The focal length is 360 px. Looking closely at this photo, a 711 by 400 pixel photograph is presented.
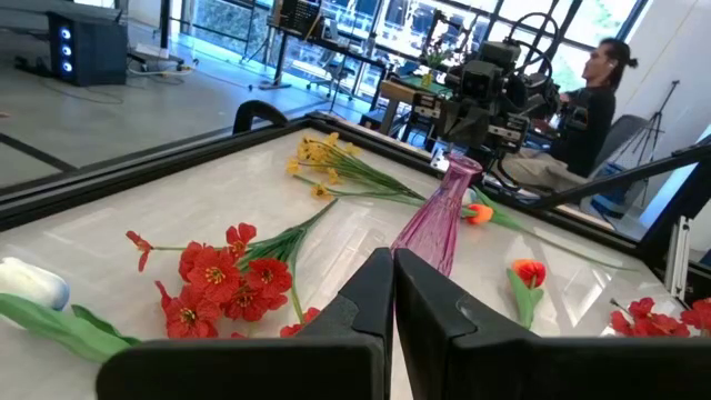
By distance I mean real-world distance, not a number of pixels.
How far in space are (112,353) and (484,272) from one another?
0.404 m

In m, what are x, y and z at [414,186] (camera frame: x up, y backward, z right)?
(0.032, -0.658, 0.102)

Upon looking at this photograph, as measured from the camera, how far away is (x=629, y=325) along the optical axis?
0.444 metres

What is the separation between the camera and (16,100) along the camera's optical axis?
2084mm

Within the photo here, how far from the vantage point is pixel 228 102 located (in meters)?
3.260

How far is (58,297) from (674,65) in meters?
4.716

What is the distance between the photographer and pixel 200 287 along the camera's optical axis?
0.241 m

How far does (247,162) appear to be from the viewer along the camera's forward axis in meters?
0.529

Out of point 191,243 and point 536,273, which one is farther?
point 536,273

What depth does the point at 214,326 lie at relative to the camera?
10.53 inches

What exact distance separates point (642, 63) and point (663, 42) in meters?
0.227

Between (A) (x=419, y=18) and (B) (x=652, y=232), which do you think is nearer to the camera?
(B) (x=652, y=232)

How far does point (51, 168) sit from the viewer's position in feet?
5.364

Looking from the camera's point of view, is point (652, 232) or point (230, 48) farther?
point (230, 48)

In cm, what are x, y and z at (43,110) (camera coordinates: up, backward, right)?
(54.4, -208.0, -184.4)

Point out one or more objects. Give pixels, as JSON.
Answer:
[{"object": "person", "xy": [589, 106]}]

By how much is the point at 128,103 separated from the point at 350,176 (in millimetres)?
2639

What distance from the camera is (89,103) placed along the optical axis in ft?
7.746
